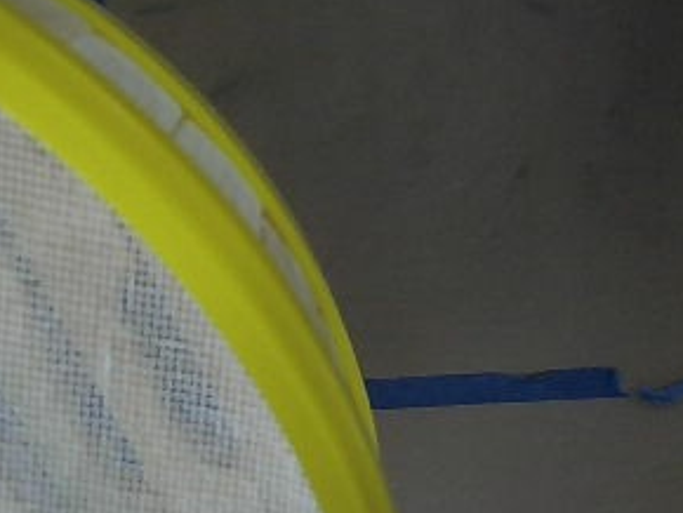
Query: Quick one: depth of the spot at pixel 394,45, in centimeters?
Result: ~31.7 cm.
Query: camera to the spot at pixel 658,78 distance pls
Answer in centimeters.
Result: ~32.1 cm.
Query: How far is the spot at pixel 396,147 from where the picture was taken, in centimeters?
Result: ~32.3 cm.
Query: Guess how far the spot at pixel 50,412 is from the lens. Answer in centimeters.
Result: ~16.2 cm.
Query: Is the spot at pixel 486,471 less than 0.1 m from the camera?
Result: No.
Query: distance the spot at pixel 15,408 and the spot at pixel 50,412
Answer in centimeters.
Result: ~0.6 cm.
